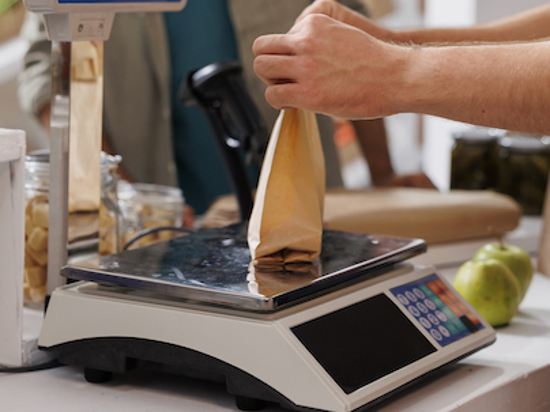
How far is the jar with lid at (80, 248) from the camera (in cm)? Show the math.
Edge pixels: (36, 150), (34, 308)
Actual span ≈ 17.4 cm
Span in the image = √((36 − 34)² + (308 − 150)²) = 158 px
Focal length ≈ 970 px
Distance from the camera = focal length × actual span ÷ span in the image = 970 × 17.4 ÷ 158 = 106.8 cm
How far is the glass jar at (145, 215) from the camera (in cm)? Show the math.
Edge pixels: (144, 183), (144, 246)
Actual span ≈ 8.3 cm
Span in the image = 246 − 183 = 63 px
Distance from the camera = focal length × actual span ÷ span in the image = 970 × 8.3 ÷ 63 = 127.8 cm
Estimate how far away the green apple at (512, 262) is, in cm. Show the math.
Edge pixels: (479, 248), (527, 290)
Actual span ≈ 7.8 cm
Span in the image = √((527 − 479)² + (290 − 248)²) = 64 px
Distance from the camera = focal length × actual span ÷ span in the image = 970 × 7.8 ÷ 64 = 118.2 cm
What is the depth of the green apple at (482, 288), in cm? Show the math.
Edge pixels: (464, 263), (515, 314)
Actual span ≈ 8.5 cm
Span in the image = √((515 − 464)² + (314 − 263)²) = 72 px
Distance from the camera = focal length × actual span ÷ span in the image = 970 × 8.5 ÷ 72 = 114.5 cm
